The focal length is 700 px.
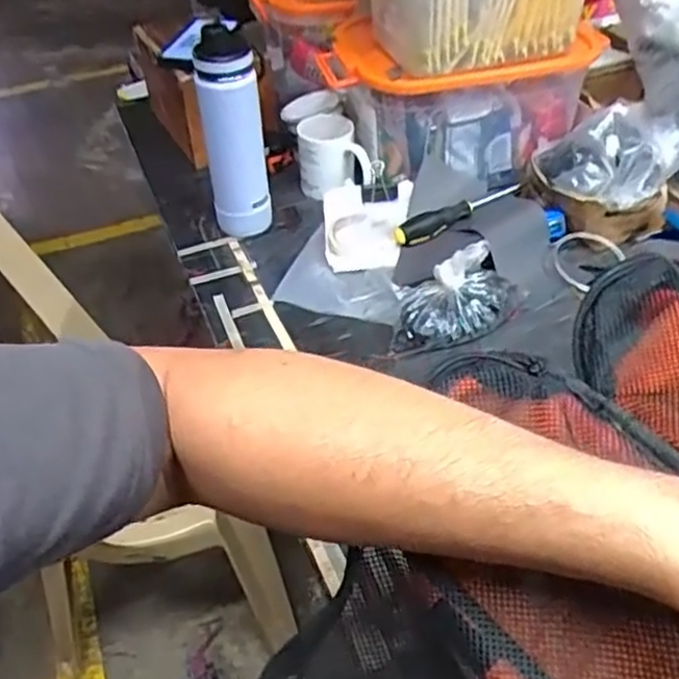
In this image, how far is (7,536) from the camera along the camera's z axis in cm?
26.3

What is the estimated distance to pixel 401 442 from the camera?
283 millimetres

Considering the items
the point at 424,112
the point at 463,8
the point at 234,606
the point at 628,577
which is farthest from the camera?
the point at 234,606

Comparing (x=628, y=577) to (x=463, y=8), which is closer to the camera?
(x=628, y=577)

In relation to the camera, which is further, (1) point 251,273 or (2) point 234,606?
(2) point 234,606

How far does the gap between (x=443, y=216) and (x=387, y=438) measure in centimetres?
66.7

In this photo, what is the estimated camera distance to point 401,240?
2.963ft

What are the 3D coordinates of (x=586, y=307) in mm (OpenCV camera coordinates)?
(143, -18, 407)

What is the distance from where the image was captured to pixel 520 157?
992 millimetres

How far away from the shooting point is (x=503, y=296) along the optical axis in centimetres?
80.3

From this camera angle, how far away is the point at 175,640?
1343mm

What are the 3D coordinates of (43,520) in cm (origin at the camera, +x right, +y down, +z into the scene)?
(-11.4, 7.0, 27.0)

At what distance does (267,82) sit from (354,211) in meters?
0.30

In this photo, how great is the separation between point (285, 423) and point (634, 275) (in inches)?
9.38

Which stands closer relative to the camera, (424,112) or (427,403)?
(427,403)

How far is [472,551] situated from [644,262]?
228 millimetres

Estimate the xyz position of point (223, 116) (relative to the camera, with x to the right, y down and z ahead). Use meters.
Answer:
(-0.142, -0.273, 0.859)

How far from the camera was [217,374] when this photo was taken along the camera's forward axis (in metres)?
0.32

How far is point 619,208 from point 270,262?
0.45 meters

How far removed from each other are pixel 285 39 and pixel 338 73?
0.445 feet

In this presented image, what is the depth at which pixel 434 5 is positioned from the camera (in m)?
0.78

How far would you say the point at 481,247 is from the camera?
0.78 m

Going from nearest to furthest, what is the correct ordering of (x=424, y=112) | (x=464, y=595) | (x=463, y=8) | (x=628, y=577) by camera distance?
(x=628, y=577), (x=464, y=595), (x=463, y=8), (x=424, y=112)
